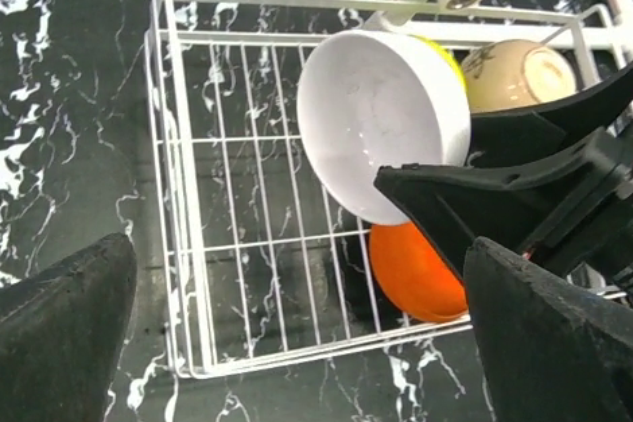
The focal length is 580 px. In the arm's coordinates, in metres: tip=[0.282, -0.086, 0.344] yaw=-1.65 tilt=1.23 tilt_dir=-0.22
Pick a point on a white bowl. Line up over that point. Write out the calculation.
White bowl: at (383, 105)
Where the gripper would land: (140, 330)
Error right in the image ≈ 0.095 m
Error up in the image ≈ 0.110 m
Image right, in the arm's axes = (cos(yaw), sin(yaw)) = (cos(-1.65), sin(-1.65)) = (-0.079, -0.997)
Image up, in the arm's axes = (-sin(yaw), cos(yaw)) = (0.997, -0.079)
Move = error right × image right + error up × image up = 0.095 × (-0.079, -0.997) + 0.110 × (0.997, -0.079) = (0.102, -0.103) m
Goal = tip + move = (0.282, -0.086) + (0.102, -0.103) = (0.384, -0.189) m
Length of the move = √(0.102² + (-0.103)²) = 0.145 m
Lined up to begin with (within 0.02 m)? 0.145 ≥ 0.02, so no
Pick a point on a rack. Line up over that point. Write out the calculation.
Rack: at (276, 301)
Where the gripper would land: (140, 330)
Error right in the image ≈ 0.107 m
Error up in the image ≈ 0.028 m
Image right, in the arm's axes = (cos(yaw), sin(yaw)) = (cos(-1.65), sin(-1.65)) = (-0.079, -0.997)
Image up, in the arm's axes = (-sin(yaw), cos(yaw)) = (0.997, -0.079)
Move = error right × image right + error up × image up = 0.107 × (-0.079, -0.997) + 0.028 × (0.997, -0.079) = (0.019, -0.109) m
Goal = tip + move = (0.282, -0.086) + (0.019, -0.109) = (0.301, -0.195) m
Length of the move = √(0.019² + (-0.109)²) = 0.111 m
Lined up to begin with (within 0.02 m)? 0.111 ≥ 0.02, so no
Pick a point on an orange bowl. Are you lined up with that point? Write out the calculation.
Orange bowl: at (419, 281)
Where the gripper would land: (140, 330)
Error right in the image ≈ 0.194 m
Error up in the image ≈ 0.037 m
Image right, in the arm's axes = (cos(yaw), sin(yaw)) = (cos(-1.65), sin(-1.65)) = (-0.079, -0.997)
Image up, in the arm's axes = (-sin(yaw), cos(yaw)) = (0.997, -0.079)
Move = error right × image right + error up × image up = 0.194 × (-0.079, -0.997) + 0.037 × (0.997, -0.079) = (0.022, -0.196) m
Goal = tip + move = (0.282, -0.086) + (0.022, -0.196) = (0.304, -0.282) m
Length of the move = √(0.022² + (-0.196)²) = 0.197 m
Lined up (within 0.02 m)? 0.197 ≥ 0.02, so no
